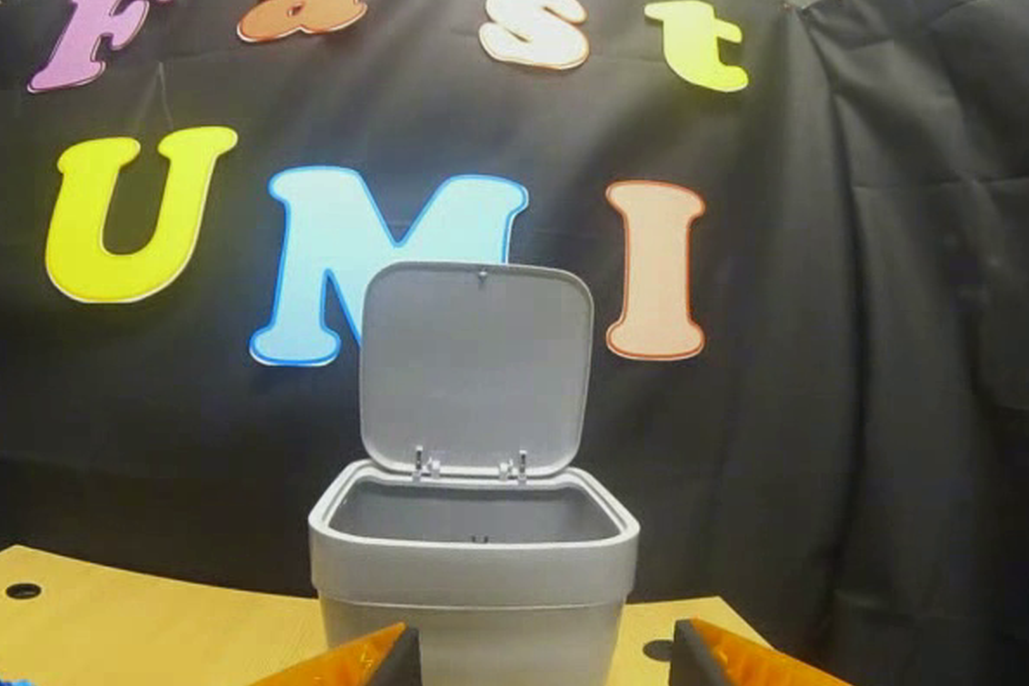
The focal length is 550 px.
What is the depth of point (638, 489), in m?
0.799
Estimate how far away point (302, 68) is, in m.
0.627
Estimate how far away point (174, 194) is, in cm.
58.0
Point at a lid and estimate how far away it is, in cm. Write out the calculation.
Position in the image: (473, 364)
Opposite edges: (359, 364), (589, 375)
Apparent span = sqrt((589 - 359)**2 + (375 - 364)**2) = 230 px
True span ~ 19.4 cm
Distance = focal length * true span / apparent span = 550 * 19.4 / 230 = 46.4 cm
